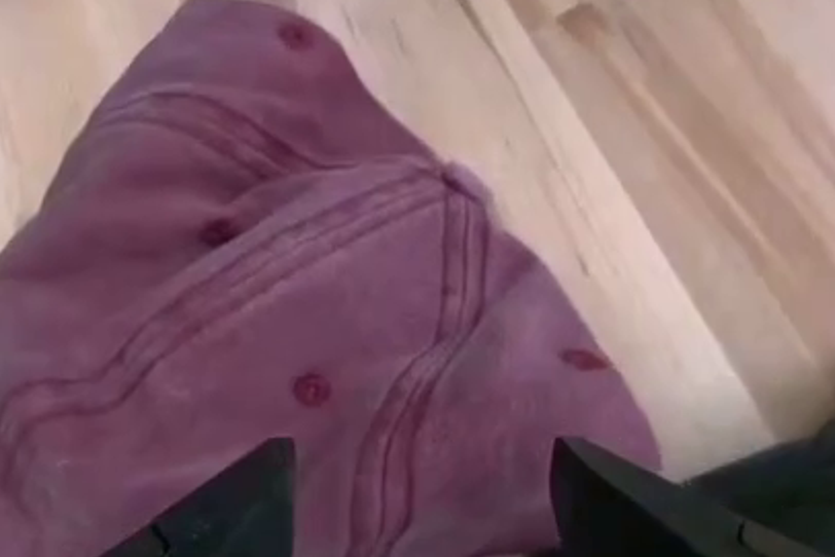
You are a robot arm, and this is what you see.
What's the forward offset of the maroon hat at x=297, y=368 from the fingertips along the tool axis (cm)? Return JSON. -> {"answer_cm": 5.2}
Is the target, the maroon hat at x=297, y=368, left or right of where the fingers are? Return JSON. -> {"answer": "left"}
